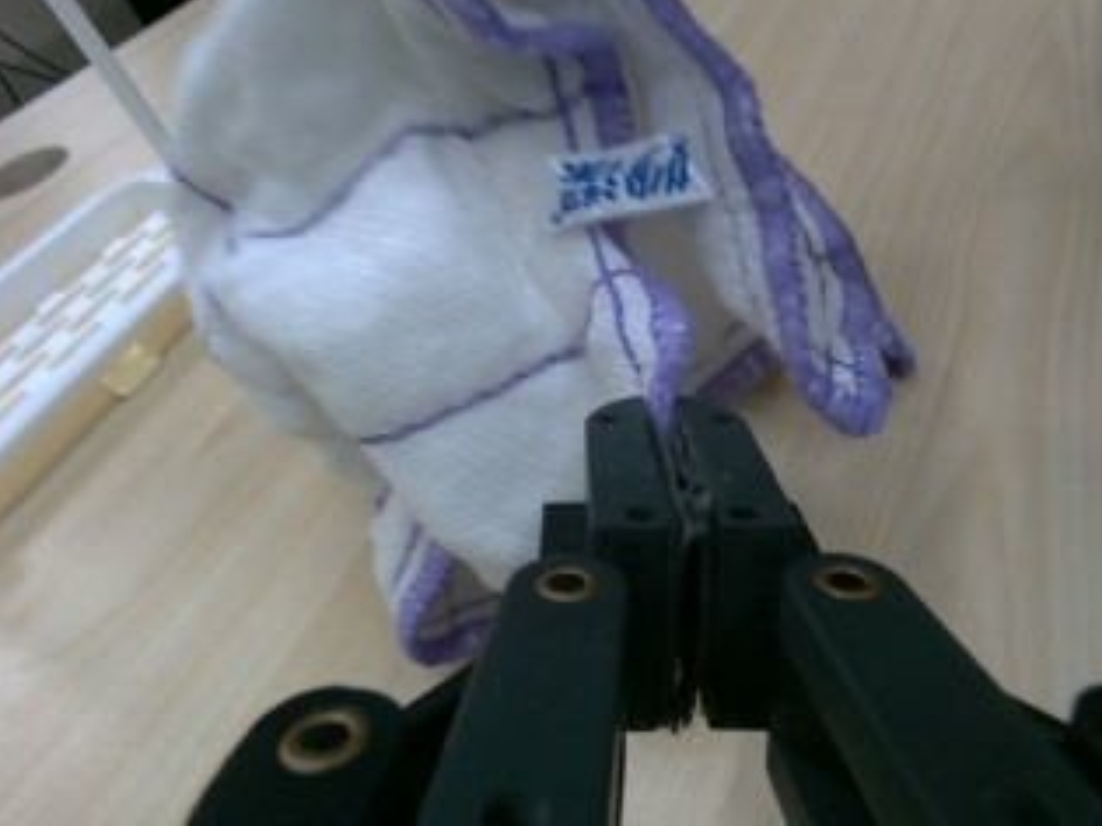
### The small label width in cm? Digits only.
1.2

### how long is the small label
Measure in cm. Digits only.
2.4

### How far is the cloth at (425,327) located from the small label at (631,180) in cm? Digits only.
4.5

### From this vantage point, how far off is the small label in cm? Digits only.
13.4

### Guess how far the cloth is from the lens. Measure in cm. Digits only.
12.7

